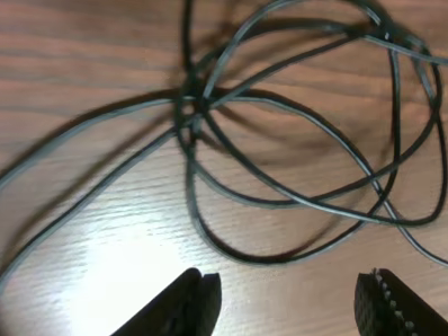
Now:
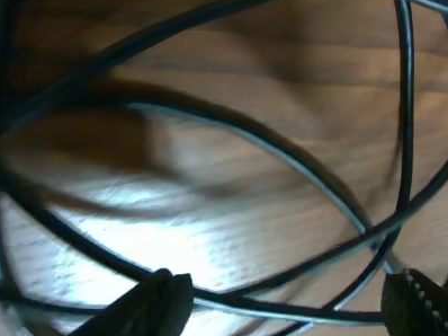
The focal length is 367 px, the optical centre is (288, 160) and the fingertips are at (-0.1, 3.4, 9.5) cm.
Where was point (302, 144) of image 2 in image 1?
[338, 128]
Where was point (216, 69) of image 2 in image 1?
[297, 84]
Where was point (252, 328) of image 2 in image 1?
[315, 239]
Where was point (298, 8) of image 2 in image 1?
[339, 55]
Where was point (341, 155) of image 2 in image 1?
[358, 136]
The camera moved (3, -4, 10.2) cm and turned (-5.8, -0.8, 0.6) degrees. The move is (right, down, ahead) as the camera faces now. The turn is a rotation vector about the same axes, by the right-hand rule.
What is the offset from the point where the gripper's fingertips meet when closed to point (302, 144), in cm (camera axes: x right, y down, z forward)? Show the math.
Match in image 1: (338, 128)
Lens distortion: small
Without the rotation = (338, 128) rotated by (5.8, 0.8, -0.6) degrees = (343, 89)
Shift in y = 89 - 144 = -55 px
Pixels from centre = 89 - 160 = -71 px
Depth = (focal length * move down - pixels from centre * move ahead) / shift = (367 * (-4) - (-71) * 10.2) / (-55) = (-1468 - (-724.2)) / (-55) = -743.8 / (-55) = 13.5 cm
Right of the camera = (x - centre x) * depth / focal length = (302 - 288) * 13.5 / 367 = 0.5 cm
Down from the camera = (y - centre y) * depth / focal length = (144 - 160) * 13.5 / 367 = -0.6 cm
Offset = (right, down, depth) - fingertips = (0.5, -0.6, 13.5) - (-0.1, 3.4, 9.5) = (0.6, -4.0, 4.0) cm
Would the fingertips close on that exact spot? no
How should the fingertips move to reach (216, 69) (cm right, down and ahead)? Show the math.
Match in image 1: (297, 84)
Lens distortion: small
Without the rotation = (297, 84) rotated by (5.8, 0.8, -0.6) degrees = (301, 44)
Shift in x = 301 - 216 = 85 px
Pixels from centre = 301 - 288 = 13 px
Depth = (focal length * move right - pixels from centre * move ahead) / shift = (367 * 3 - 13 * 10.2) / 85 = (1101 - 132.6) / 85 = 968.4 / 85 = 11.4 cm
Right of the camera = (x - centre x) * depth / focal length = (216 - 288) * 11.4 / 367 = -2.2 cm
Down from the camera = (y - centre y) * depth / focal length = (69 - 160) * 11.4 / 367 = -2.8 cm
Offset = (right, down, depth) - fingertips = (-2.2, -2.8, 11.4) - (-0.1, 3.4, 9.5) = (-2.1, -6.2, 1.9) cm
Would the fingertips close on that exact spot? no
